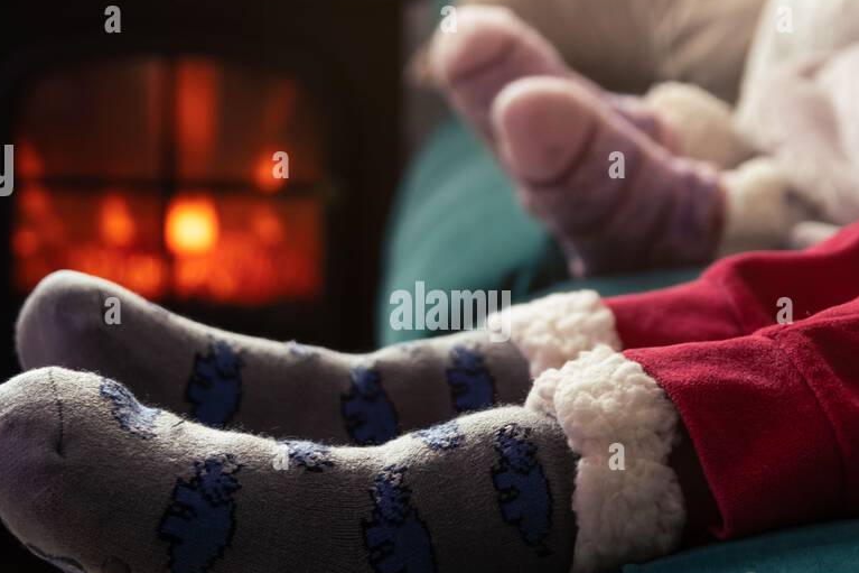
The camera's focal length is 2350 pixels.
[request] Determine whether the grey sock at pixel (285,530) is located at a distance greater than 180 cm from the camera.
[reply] No
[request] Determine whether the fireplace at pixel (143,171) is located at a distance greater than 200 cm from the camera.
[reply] No
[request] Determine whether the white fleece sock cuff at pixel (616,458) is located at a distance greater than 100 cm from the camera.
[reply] No
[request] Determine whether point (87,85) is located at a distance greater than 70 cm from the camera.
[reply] Yes
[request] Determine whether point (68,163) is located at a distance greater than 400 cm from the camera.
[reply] No
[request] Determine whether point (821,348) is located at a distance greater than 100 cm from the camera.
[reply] No
